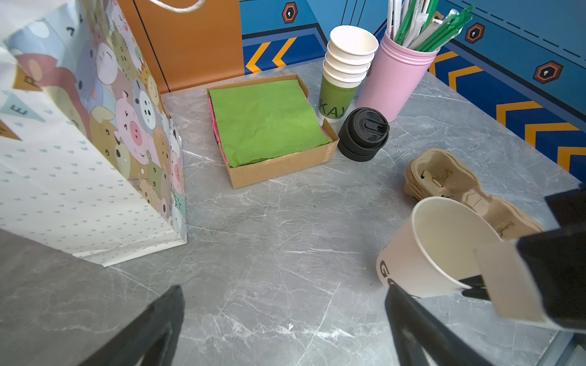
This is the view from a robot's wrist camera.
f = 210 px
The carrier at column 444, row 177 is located 0.415 m from the end effector's fingertips.
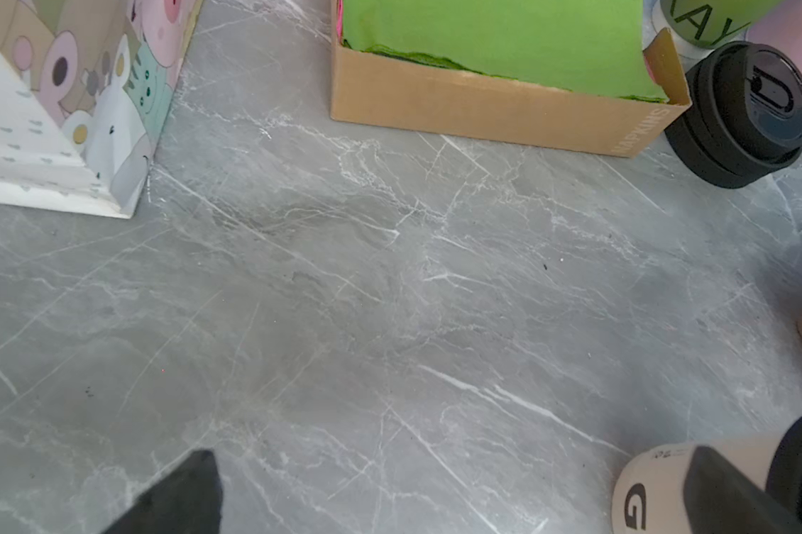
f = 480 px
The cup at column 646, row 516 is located 0.160 m from the end effector's fingertips.
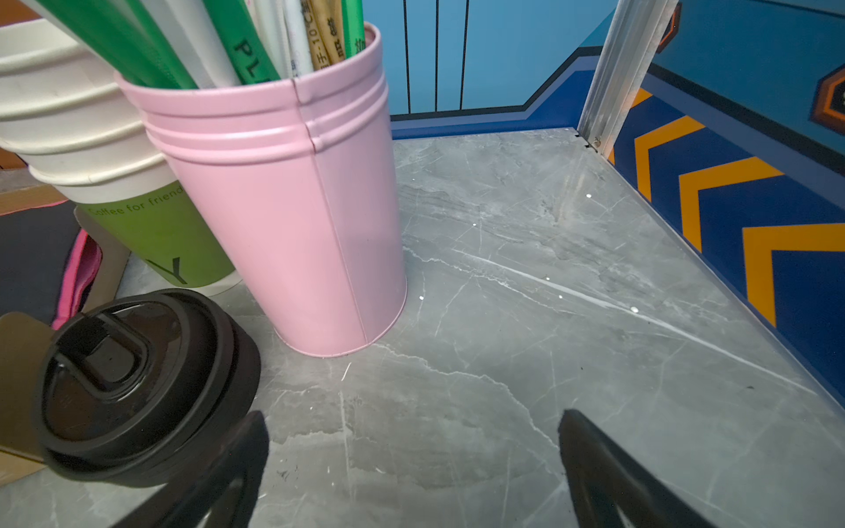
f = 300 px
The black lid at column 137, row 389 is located 0.142 m from the end effector's fingertips.
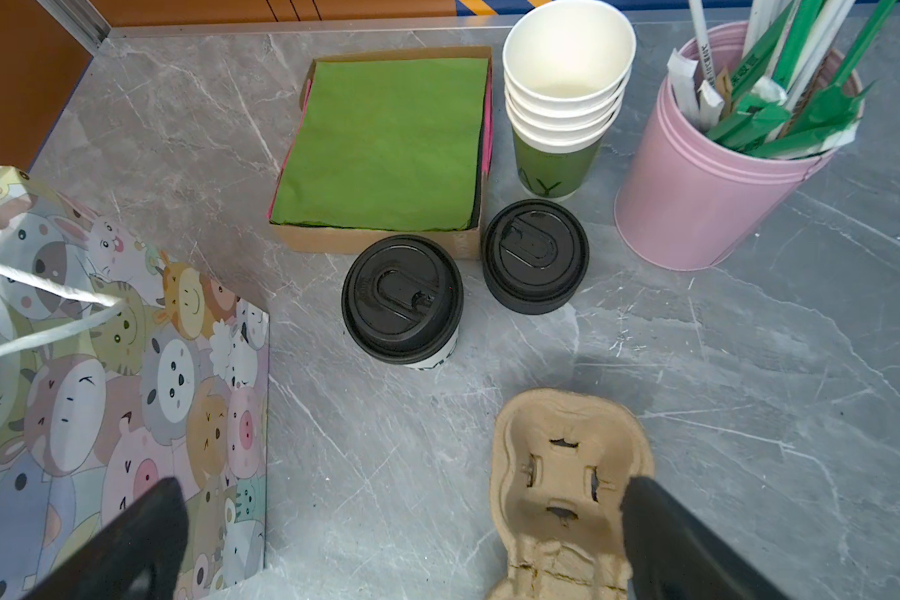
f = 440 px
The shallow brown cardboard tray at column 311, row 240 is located 0.370 m from the end effector's fingertips.
